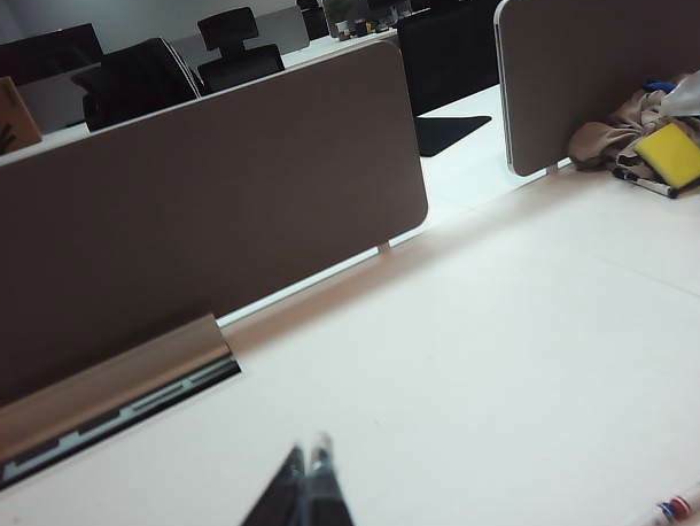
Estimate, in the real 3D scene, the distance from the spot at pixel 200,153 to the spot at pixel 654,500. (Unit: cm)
approx 64.4 cm
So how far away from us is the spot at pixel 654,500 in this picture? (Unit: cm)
About 43.1 cm.
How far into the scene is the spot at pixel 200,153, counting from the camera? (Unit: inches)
Around 28.4 in.
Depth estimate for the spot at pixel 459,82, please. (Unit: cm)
The depth is 190.3 cm.
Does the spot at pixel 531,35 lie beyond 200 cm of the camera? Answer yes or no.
No
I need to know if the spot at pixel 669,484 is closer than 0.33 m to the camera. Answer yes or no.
No
